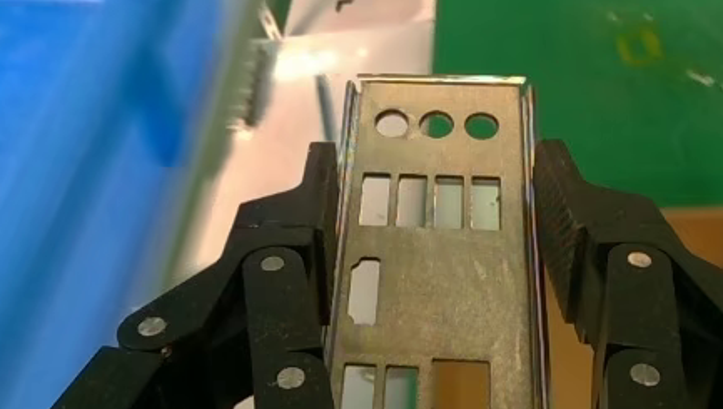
Question: Which is closer to the camera if you compare the box @ (720, 242) and point (523, 229)?
Answer: point (523, 229)

Question: From the camera, how far is point (343, 366) in centimetres?
Answer: 14.7 cm

Question: How far back from the lens is point (5, 104) in centimetres?
Answer: 21.8 cm

Question: Tell me the distance between point (453, 94) and the box @ (720, 242). Use centimetres.
Answer: 30.8 cm

Question: What's the camera's distance to point (453, 94) in centimetres?
Answer: 18.0 cm

Question: Which of point (57, 117) and point (485, 167) is at the greater distance from the camera?
Answer: point (485, 167)

Question: Can you measure point (5, 104) to point (343, 366) in centimetres?
Answer: 13.9 cm

